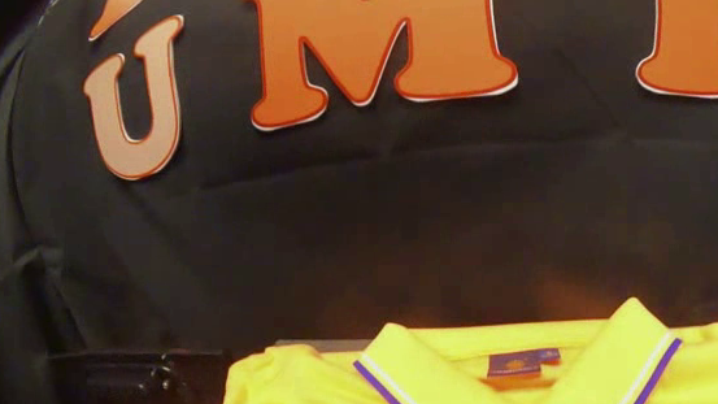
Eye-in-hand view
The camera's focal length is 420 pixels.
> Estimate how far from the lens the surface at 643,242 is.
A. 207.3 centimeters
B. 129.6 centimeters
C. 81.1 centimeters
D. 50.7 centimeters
D
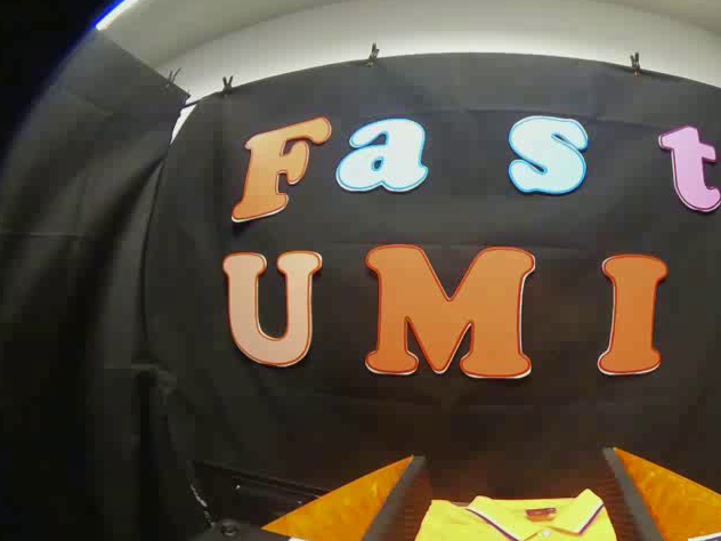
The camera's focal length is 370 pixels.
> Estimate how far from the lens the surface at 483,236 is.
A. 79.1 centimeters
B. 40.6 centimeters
A
